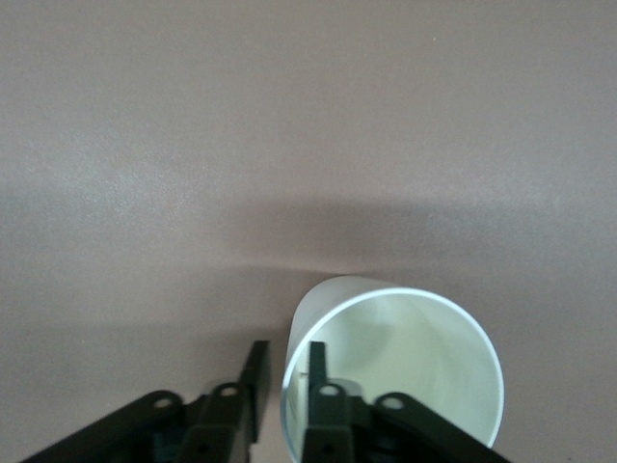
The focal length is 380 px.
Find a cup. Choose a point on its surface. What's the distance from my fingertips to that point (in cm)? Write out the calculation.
Where the fingertips would meet: pixel (288, 377), depth ≈ 16.4 cm
Cup: pixel (395, 338), depth ≈ 19.9 cm
Ahead = object depth - fingertip depth = 19.9 - 16.4 = 3.5 cm
Right of the fingertips ≈ 5.5 cm
Down from the fingertips ≈ -0.8 cm
Total distance = sqrt(ahead^2 + right^2 + down^2) = sqrt(3.5^2 + 5.5^2 + (-0.8)^2) = 6.6 cm
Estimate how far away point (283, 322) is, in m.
0.201
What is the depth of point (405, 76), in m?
0.199
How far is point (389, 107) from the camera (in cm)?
20.0
